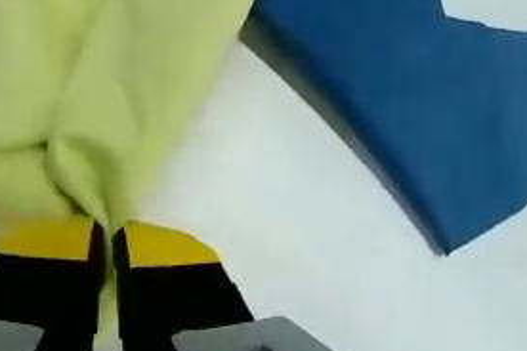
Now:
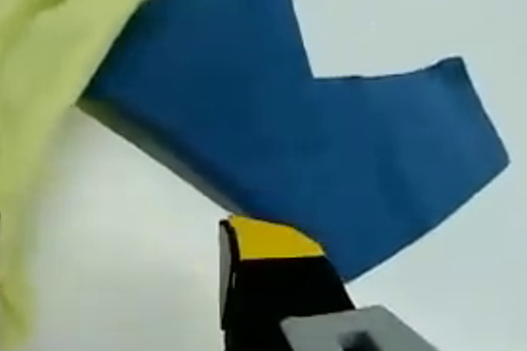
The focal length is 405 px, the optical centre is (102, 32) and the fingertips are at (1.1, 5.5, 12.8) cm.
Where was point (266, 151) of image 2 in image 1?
[398, 91]
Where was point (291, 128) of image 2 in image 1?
[421, 70]
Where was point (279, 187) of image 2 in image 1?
[405, 134]
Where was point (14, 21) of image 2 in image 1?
out of view
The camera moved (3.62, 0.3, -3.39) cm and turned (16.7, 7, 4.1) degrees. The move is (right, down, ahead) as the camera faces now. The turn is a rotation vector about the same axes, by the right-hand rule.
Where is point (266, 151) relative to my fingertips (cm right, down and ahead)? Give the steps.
In image 1: (398, 91)
Lens distortion: too large to triangulate
Depth ≈ 17.2 cm
Right of the camera ≈ 7.7 cm
Down from the camera ≈ 5.5 cm
From the fingertips = (right, down, depth) − fingertips = (7.7, 5.5, 17.2) − (1.1, 5.5, 12.8) = (6.6, 0.0, 4.4) cm
Would closing now pinch that exact spot? no
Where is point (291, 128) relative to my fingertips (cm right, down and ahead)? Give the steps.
In image 1: (421, 70)
Lens distortion: too large to triangulate
Depth ≈ 18.0 cm
Right of the camera ≈ 9.3 cm
Down from the camera ≈ 4.7 cm
From the fingertips = (right, down, depth) − fingertips = (9.3, 4.7, 18.0) − (1.1, 5.5, 12.8) = (8.2, -0.8, 5.2) cm
Would closing now pinch that exact spot? no
